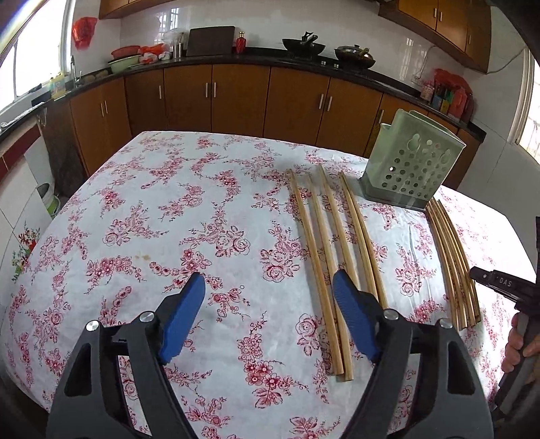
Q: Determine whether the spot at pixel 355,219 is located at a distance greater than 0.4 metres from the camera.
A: No.
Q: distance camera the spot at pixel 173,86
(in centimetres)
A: Depth: 112 centimetres.
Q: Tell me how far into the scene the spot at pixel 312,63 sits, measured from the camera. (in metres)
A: Estimated at 1.09 metres.
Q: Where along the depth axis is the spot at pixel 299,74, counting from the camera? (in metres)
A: That's 1.04 metres.
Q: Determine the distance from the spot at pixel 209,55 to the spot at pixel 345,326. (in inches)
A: 76 inches
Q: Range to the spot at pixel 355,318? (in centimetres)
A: Maybe 8 centimetres.
